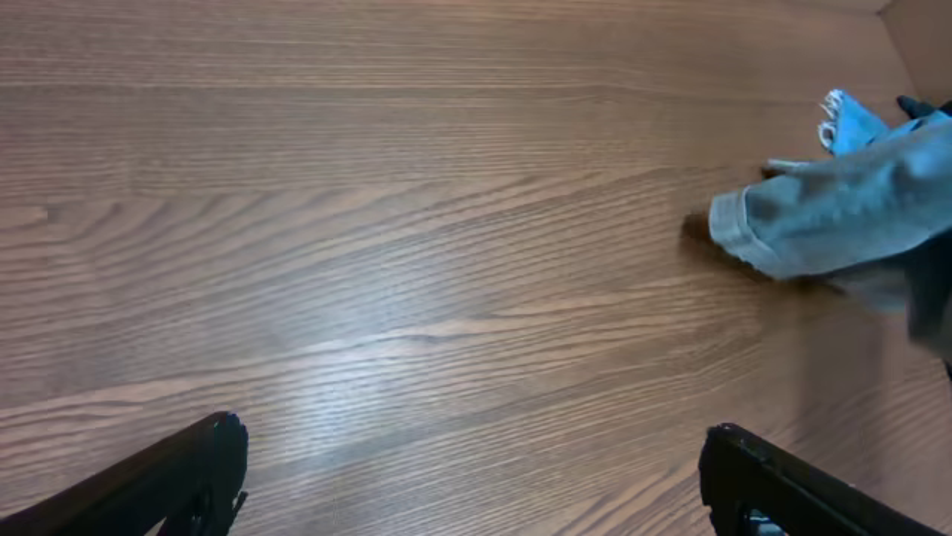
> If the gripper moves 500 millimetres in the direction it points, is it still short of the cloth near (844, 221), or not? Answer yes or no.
No
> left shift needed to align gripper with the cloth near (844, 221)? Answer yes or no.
No
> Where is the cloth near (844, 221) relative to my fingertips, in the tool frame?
Right: 303 millimetres, down: 66 millimetres, forward: 304 millimetres
